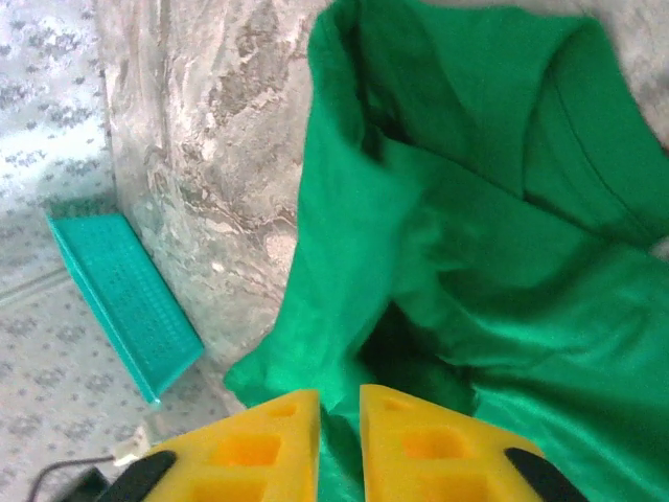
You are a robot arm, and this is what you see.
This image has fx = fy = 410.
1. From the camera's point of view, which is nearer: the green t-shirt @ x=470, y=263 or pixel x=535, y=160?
pixel x=535, y=160
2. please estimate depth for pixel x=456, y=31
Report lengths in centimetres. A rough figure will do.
14 centimetres
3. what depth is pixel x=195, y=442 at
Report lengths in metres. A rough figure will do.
0.07 metres
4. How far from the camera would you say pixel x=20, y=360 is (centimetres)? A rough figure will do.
76 centimetres
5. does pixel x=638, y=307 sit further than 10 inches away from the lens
no
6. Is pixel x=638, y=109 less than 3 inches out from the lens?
no
